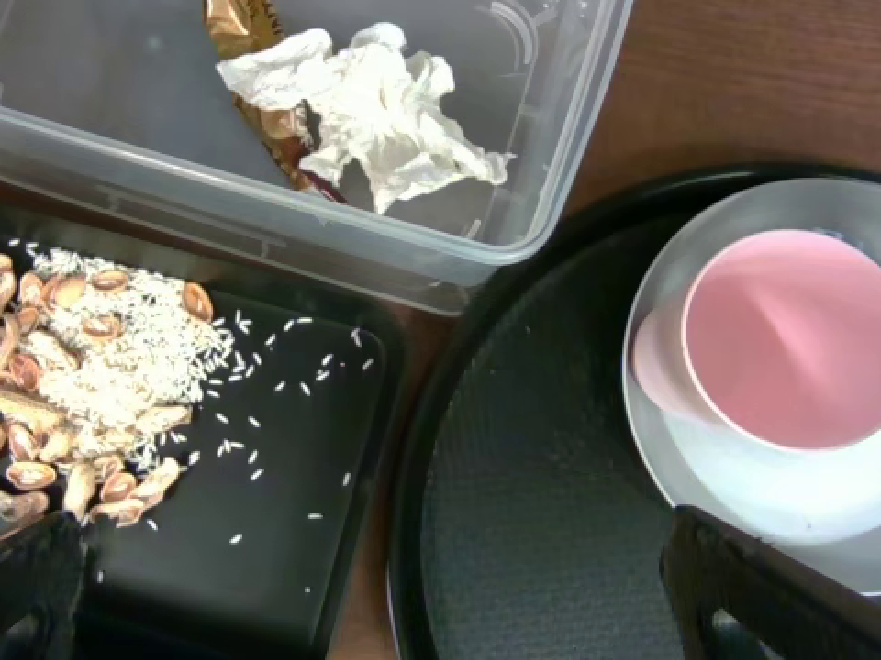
> From the camera's view, the gold-brown wrapper is not on which side of the cup: left or right?
(A) left (B) right
(B) right
> Suppose the gold-brown wrapper leans over sideways onto the cup. Which side of the gold-brown wrapper should be propped, left or right, camera's view?
(A) left (B) right
(B) right
